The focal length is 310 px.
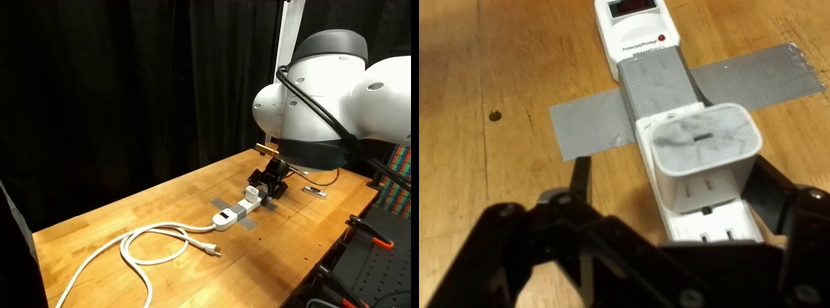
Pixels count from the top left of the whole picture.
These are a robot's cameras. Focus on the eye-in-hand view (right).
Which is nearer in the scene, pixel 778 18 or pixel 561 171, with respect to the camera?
pixel 561 171

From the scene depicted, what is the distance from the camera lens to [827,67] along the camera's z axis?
0.23m

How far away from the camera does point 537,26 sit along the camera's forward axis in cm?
26.8

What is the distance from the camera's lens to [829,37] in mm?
237

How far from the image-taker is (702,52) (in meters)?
0.24

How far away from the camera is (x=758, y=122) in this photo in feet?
0.69

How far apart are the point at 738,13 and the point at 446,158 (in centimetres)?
24.8

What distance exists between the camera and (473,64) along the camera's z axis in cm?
25.6

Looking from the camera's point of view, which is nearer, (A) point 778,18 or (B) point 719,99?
(B) point 719,99

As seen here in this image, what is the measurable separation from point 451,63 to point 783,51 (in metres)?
0.26

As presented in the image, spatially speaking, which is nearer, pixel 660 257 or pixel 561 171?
pixel 660 257

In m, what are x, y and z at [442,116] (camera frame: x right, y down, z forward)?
(-0.137, -0.028, 0.236)

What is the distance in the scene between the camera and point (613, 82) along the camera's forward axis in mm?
236

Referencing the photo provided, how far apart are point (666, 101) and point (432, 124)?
0.17 metres

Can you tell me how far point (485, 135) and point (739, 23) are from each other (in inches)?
8.38

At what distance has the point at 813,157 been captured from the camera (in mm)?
196

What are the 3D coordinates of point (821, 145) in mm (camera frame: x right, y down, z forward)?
(124, -5, 199)
